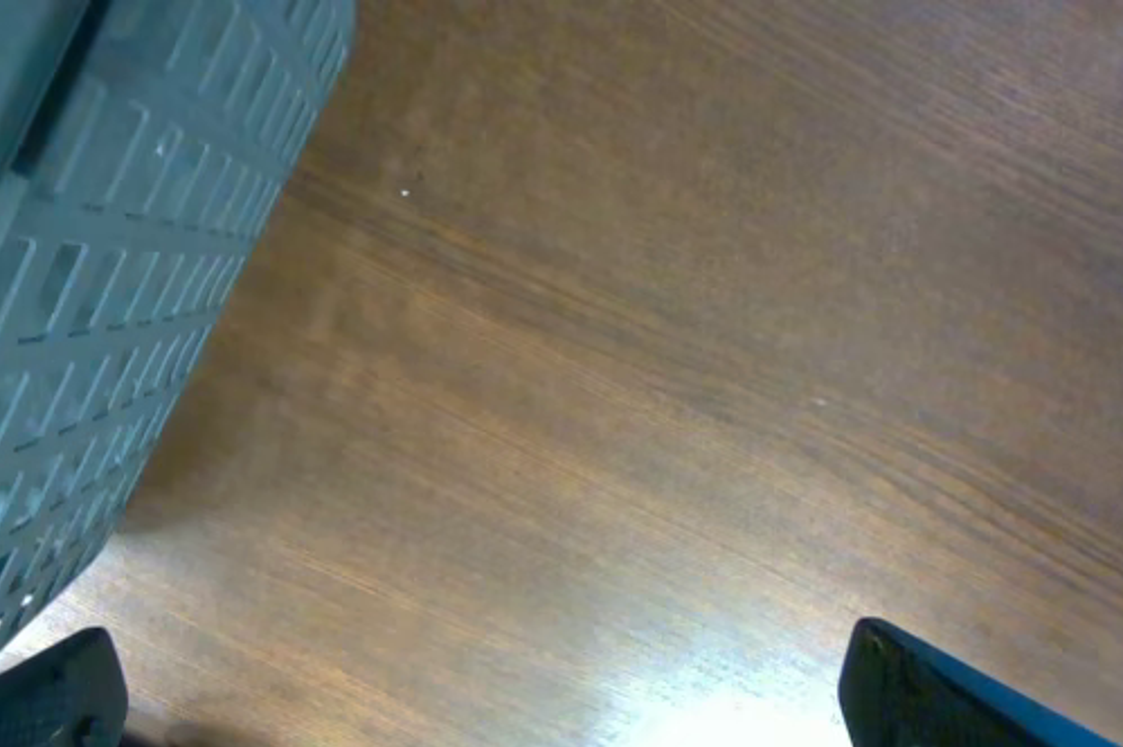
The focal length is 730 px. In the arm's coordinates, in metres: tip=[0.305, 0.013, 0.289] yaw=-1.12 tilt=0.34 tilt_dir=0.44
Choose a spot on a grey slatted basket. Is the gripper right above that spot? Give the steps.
Grey slatted basket: at (48, 291)
Spot straight below the gripper: (487, 407)
Offset right in the picture ~ -0.110 m
Offset up in the picture ~ 0.052 m
Picture right, in the arm's axes = (cos(yaw), sin(yaw)) = (cos(-1.12), sin(-1.12)) = (0.436, -0.900)
Picture up, in the arm's axes = (-sin(yaw), cos(yaw)) = (0.900, 0.436)
Move = offset right * picture right + offset up * picture up = -0.110 * (0.436, -0.900) + 0.052 * (0.900, 0.436) = (-0.001, 0.122) m
New position = tip + move = (0.305, 0.013) + (-0.001, 0.122) = (0.304, 0.135) m
Length of the move = sqrt((-0.001)**2 + 0.122**2) = 0.122 m
Lined up (within 0.02 m)? 0.122 >= 0.02, so no
